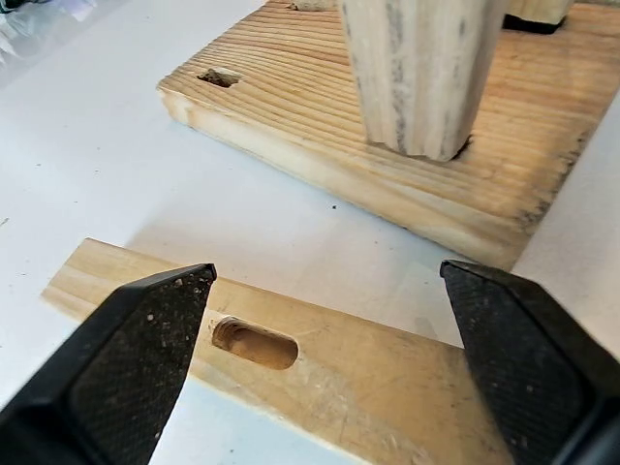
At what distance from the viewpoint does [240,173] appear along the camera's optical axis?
17.0 centimetres

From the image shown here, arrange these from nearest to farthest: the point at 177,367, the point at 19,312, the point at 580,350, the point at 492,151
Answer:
1. the point at 580,350
2. the point at 177,367
3. the point at 492,151
4. the point at 19,312

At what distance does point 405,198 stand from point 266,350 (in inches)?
3.12

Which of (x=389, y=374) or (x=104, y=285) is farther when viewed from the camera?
(x=104, y=285)

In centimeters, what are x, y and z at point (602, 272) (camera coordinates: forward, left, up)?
(10.0, -9.8, -0.7)

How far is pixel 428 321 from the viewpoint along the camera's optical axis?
0.109 m

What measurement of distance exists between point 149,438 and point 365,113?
0.125 m

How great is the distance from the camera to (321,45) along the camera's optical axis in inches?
7.13

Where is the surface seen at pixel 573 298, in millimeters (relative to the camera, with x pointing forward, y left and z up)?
(99, -86, -16)

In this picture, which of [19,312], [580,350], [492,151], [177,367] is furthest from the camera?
[19,312]

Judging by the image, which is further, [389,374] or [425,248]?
[425,248]

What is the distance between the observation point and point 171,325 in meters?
0.075

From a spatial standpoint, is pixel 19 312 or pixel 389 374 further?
pixel 19 312

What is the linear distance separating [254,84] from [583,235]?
0.177 metres

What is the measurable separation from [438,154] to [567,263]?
6.0cm

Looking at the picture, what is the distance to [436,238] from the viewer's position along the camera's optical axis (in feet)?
0.394

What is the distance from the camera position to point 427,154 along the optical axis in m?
0.116

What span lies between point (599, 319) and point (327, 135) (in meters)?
0.125

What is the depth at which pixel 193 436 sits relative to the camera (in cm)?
10.5

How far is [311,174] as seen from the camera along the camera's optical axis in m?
0.148

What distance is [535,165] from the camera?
0.341 ft

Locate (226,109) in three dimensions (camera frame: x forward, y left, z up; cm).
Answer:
(16.7, 5.2, 8.1)

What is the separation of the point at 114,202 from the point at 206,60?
0.115 m
